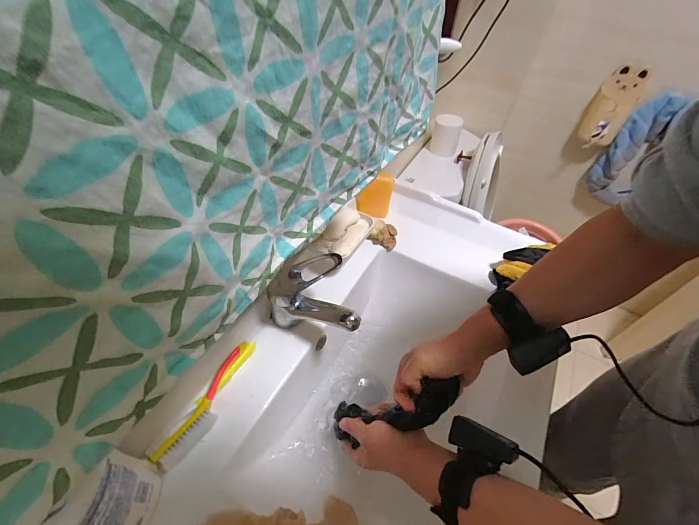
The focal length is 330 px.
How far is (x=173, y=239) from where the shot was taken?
0.153 meters

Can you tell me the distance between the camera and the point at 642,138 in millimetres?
1096

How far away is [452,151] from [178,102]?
1.048 meters

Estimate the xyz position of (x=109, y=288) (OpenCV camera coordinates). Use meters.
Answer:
(-0.097, 0.011, 0.134)

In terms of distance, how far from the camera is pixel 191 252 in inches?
6.41

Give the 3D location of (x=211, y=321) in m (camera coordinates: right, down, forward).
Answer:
(-0.080, 0.035, 0.191)

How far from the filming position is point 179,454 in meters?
0.399

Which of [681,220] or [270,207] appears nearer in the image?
[270,207]

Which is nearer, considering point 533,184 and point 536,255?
point 536,255

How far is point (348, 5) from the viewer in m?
0.192

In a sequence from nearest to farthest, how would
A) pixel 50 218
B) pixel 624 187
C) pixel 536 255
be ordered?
1. pixel 50 218
2. pixel 536 255
3. pixel 624 187

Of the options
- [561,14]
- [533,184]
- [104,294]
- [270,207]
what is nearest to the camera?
[104,294]

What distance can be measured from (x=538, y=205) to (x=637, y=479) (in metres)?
1.224

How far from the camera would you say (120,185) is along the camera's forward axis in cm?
12.6

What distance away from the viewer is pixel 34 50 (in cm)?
9.3

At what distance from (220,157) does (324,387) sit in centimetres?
51.1

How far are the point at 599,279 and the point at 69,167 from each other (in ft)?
1.535

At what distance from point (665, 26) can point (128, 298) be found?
171.4cm

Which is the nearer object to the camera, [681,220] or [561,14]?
[681,220]

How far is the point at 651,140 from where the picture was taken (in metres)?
1.108

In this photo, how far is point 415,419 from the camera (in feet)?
1.391

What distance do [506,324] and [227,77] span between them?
0.391m

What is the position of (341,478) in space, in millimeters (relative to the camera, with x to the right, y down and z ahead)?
(-11, 329, 491)
